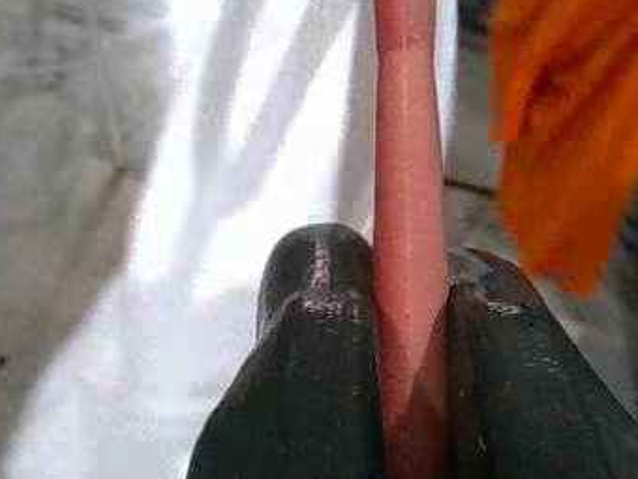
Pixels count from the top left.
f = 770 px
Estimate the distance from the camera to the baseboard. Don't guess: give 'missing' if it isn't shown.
missing

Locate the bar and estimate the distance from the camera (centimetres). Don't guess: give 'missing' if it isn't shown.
(408,62), 10cm

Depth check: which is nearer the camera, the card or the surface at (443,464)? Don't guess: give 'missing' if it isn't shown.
missing

